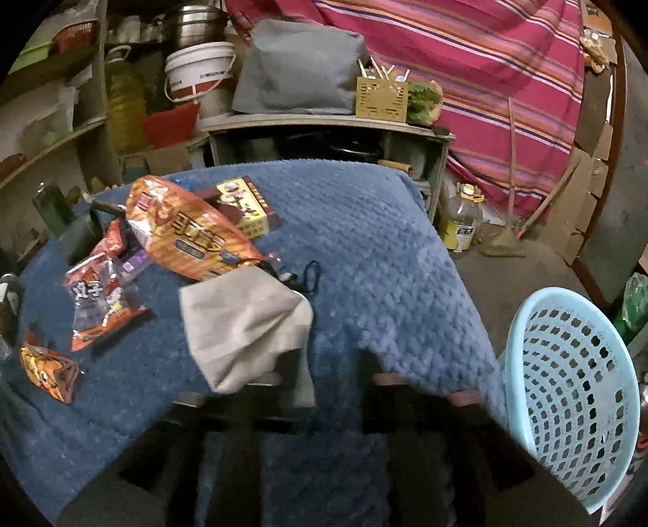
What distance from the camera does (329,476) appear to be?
94 millimetres

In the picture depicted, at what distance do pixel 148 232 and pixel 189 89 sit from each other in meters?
0.879

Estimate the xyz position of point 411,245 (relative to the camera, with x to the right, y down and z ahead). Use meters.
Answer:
(0.084, -0.020, 0.233)

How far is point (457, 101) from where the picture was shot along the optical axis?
0.817 meters

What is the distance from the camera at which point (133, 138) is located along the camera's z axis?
65.1 centimetres

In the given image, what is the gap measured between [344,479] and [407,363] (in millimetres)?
83

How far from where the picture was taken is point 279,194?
0.317 meters

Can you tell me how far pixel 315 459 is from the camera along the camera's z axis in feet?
0.333

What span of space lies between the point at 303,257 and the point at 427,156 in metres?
0.667

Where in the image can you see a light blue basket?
[567,384]

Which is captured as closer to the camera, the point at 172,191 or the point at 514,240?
the point at 172,191

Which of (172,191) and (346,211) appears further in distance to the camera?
(346,211)

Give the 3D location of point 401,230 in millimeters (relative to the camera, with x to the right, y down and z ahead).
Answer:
(80, -37, 251)

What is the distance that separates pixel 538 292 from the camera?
180mm

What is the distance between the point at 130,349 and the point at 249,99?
920 mm

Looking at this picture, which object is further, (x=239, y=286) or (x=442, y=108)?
(x=442, y=108)

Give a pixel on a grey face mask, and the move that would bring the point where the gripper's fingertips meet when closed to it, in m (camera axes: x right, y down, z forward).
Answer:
[242,324], offset (-0.046, -0.005, 0.000)

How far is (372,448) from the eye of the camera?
10.5 centimetres

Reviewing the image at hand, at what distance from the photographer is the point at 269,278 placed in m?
0.154
